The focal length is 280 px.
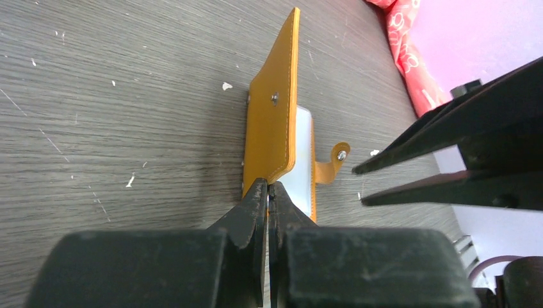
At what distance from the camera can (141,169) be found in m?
0.151

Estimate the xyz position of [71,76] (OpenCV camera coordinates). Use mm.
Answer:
(-103, -41, 141)

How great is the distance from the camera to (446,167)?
0.557 meters

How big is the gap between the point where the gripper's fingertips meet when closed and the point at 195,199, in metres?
0.047

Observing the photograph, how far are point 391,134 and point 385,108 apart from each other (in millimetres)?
47

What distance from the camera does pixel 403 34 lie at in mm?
571

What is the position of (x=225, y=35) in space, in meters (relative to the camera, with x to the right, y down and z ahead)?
(-0.039, -0.102, 0.234)

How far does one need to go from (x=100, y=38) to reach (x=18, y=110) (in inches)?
2.41

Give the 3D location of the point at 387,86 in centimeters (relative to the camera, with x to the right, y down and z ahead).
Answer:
(20.6, -12.3, 49.1)

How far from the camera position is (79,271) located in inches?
1.24

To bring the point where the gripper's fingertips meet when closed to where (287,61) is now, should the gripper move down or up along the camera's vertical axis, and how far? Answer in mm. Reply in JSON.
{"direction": "up", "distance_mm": 68}

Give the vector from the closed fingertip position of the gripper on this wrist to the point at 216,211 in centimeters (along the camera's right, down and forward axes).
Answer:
(-3.2, 1.7, 2.5)

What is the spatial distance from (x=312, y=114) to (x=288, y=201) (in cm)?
19.1

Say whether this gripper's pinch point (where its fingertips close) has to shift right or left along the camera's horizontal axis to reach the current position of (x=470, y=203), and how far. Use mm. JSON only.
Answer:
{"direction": "right", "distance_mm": 110}

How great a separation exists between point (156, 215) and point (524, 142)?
194mm

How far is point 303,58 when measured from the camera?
315 mm

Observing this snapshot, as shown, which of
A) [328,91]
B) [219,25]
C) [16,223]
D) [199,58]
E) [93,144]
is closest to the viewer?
[16,223]

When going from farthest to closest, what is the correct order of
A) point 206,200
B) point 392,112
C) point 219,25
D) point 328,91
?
1. point 392,112
2. point 328,91
3. point 219,25
4. point 206,200

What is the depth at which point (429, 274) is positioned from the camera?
0.031 metres

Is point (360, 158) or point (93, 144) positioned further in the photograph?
point (360, 158)

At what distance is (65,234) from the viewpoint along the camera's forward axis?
0.391 ft

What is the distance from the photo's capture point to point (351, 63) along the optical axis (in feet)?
1.343

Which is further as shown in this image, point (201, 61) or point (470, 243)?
point (470, 243)

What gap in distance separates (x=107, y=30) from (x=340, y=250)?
0.188 metres

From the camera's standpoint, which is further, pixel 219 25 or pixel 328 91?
pixel 328 91

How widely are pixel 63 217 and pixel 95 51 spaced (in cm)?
9.2

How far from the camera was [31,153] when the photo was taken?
0.120 m
